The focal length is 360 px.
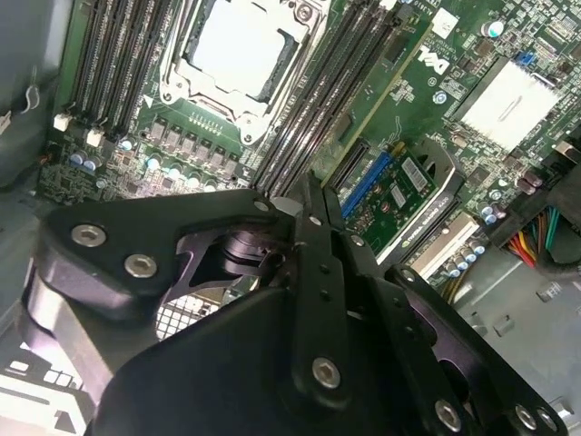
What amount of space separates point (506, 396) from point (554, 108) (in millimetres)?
214

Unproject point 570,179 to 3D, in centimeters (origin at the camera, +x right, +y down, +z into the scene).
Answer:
(17.4, -2.2, 22.0)

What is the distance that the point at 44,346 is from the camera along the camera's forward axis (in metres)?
0.080

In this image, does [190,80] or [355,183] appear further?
[355,183]

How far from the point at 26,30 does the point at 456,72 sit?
0.774 feet

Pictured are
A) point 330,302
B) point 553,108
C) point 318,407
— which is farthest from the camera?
point 553,108

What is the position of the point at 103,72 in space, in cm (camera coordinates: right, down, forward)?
(-11.1, -8.6, 21.3)

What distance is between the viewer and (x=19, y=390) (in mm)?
164

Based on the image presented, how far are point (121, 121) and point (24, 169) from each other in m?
0.068

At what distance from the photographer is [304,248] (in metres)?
0.106

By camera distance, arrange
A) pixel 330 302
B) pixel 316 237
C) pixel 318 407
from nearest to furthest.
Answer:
pixel 318 407, pixel 330 302, pixel 316 237

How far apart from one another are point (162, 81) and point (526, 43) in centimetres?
21.7

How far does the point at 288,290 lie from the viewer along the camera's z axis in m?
0.090

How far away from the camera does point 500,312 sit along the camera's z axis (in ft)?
0.842

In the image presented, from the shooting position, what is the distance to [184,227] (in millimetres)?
90

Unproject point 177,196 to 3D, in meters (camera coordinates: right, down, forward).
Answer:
(-0.031, -0.005, 0.100)

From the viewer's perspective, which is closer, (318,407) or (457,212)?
(318,407)

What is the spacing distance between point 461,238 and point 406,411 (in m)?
0.223

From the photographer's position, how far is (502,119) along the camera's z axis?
218mm

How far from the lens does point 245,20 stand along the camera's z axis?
0.640 ft

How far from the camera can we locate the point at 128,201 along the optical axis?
0.088 m

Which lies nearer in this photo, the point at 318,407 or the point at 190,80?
the point at 318,407

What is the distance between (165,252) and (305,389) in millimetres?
41
